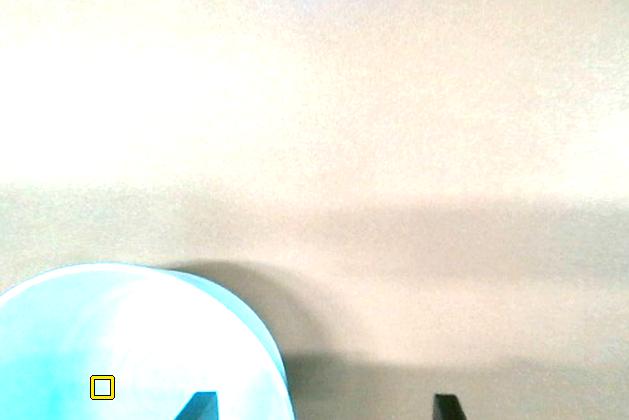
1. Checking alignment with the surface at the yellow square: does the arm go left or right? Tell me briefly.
I'm going with left.
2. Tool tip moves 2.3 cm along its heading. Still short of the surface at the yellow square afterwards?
yes
